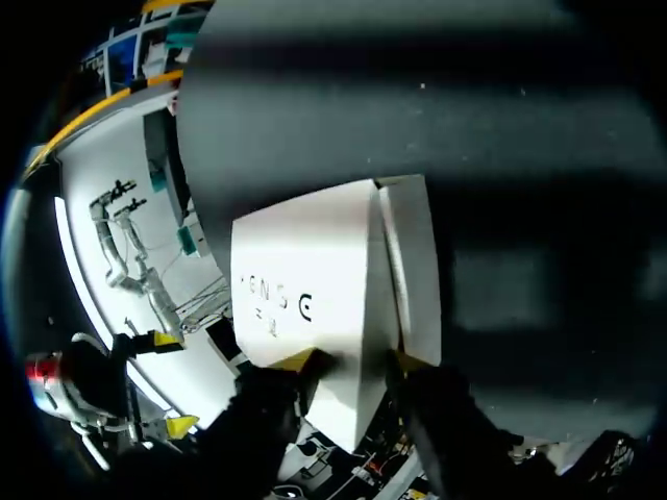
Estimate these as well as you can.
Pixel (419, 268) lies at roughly 10.7 centimetres from the camera.
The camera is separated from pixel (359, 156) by 12.3 centimetres.
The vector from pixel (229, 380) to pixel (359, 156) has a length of 377.2 centimetres.
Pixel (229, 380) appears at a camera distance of 277.7 centimetres.
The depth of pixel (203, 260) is 246.6 centimetres.
